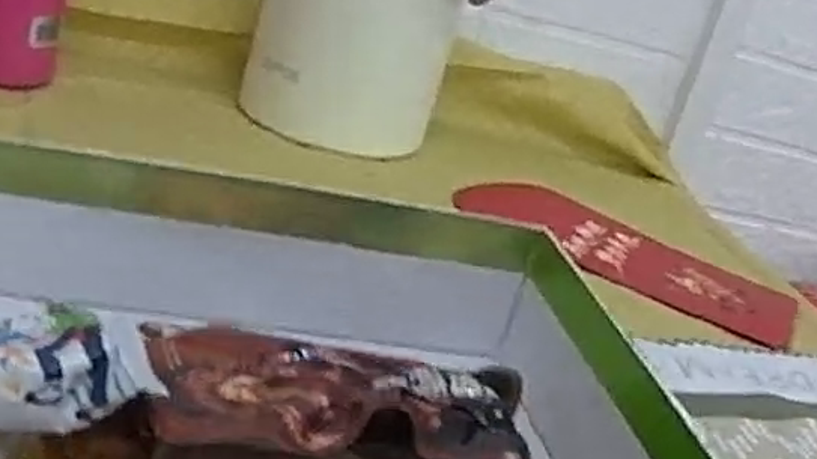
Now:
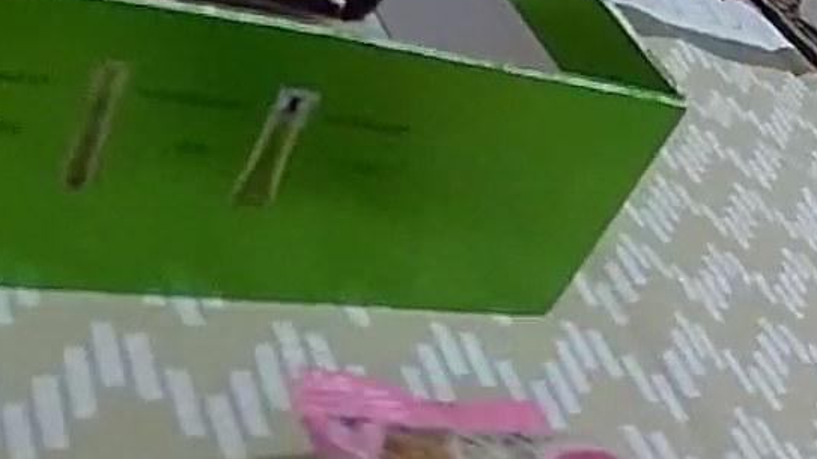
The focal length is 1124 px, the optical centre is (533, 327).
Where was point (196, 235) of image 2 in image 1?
out of view
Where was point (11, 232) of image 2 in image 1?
out of view
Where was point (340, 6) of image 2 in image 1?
out of view
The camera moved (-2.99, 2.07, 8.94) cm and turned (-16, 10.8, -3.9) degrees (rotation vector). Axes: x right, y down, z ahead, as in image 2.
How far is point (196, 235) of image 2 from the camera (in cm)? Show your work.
In image 1: out of view, so can't triangulate
Depth ~ 21.7 cm
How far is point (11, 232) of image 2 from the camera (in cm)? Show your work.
In image 1: out of view, so can't triangulate
Depth ~ 19.6 cm
